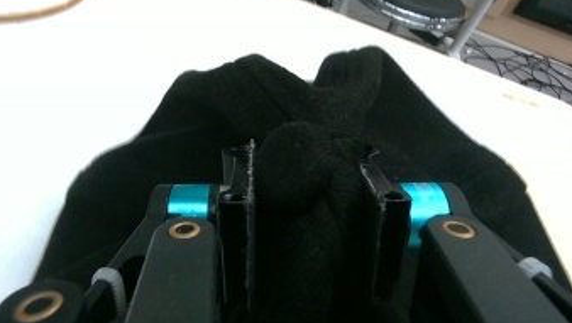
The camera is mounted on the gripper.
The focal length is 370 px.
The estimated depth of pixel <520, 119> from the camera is 0.41 m.
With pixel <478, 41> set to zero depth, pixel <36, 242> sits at -2.02 m.
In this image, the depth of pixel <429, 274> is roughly 0.07 m.
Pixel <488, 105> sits 0.38 m from the camera.
